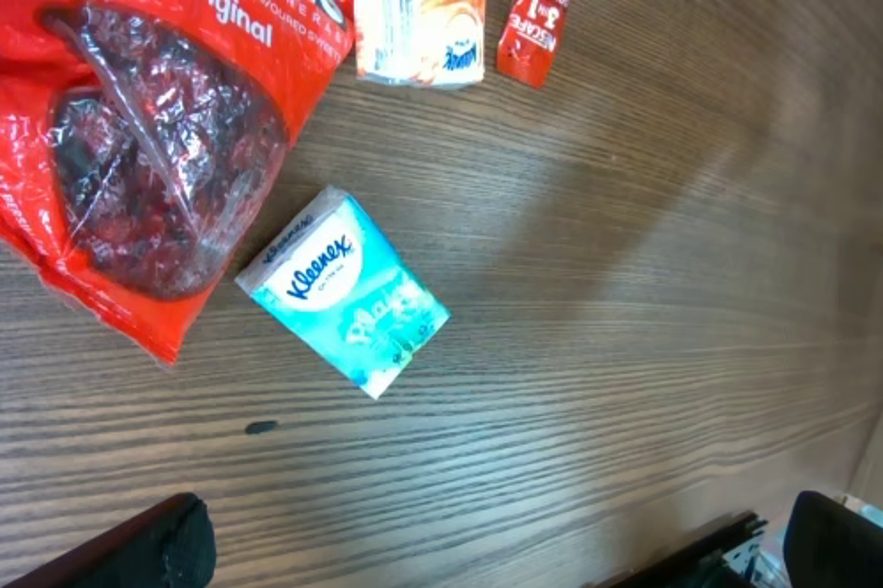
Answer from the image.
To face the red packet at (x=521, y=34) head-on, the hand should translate 0.4 inches to the right and 2.9 inches up.
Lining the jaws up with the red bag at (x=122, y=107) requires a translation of 3.5 inches to the left and 2.3 inches up.
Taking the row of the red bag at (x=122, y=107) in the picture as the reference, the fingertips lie below it.
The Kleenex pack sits 5.5 inches from the gripper's fingertips.
